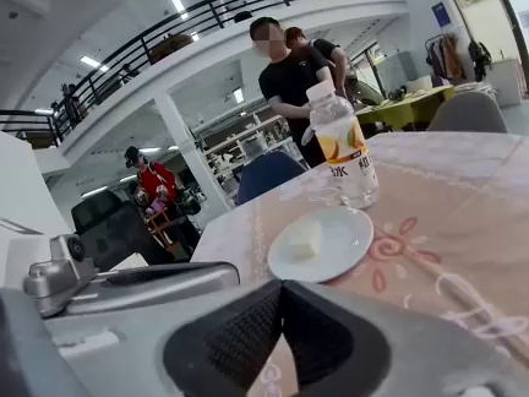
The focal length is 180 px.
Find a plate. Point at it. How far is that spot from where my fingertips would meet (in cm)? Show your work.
Where the fingertips would meet: pixel (271, 275), depth: about 10.7 cm
Plate: pixel (343, 234), depth: about 23.7 cm
Forward = object depth - fingertip depth = 23.7 - 10.7 = 13.0 cm
Right of the fingertips: about 8.8 cm
Down from the fingertips: about 0.9 cm
Distance = sqrt(forward^2 + right^2 + down^2) = sqrt(13.0^2 + 8.8^2 + 0.9^2) = 15.7 cm
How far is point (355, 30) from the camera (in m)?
3.206
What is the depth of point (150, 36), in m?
2.308
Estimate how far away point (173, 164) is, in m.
4.357
